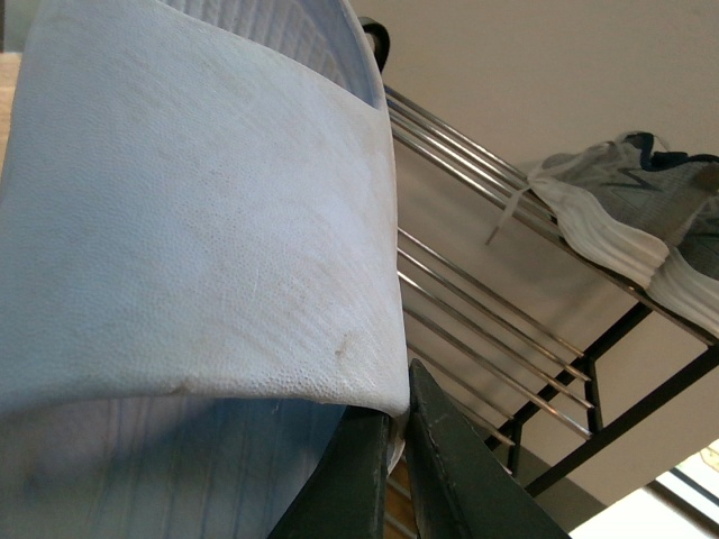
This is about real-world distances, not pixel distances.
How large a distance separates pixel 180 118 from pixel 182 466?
8.0 centimetres

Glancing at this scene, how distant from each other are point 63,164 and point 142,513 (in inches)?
3.08

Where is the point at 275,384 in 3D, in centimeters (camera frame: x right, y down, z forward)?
(-1.2, 1.6, 6.4)

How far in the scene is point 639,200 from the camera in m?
0.383

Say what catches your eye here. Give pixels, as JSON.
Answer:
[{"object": "rack", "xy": [482, 303]}]

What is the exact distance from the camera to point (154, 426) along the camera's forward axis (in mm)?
110

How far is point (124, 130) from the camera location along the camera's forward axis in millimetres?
70

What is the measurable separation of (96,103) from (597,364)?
68.9 cm

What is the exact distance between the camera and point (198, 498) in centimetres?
10.3

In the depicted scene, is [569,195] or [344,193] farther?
[569,195]

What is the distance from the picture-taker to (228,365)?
60 mm

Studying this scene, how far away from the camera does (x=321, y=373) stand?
0.068m

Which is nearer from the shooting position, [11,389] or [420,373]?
[11,389]

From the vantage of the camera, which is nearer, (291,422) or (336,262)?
(336,262)

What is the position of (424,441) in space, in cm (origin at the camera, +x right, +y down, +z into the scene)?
(1.1, 2.8, 7.4)

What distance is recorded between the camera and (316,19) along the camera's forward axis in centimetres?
11.0

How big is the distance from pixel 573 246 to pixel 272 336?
0.434 meters

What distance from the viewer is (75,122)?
0.234 feet
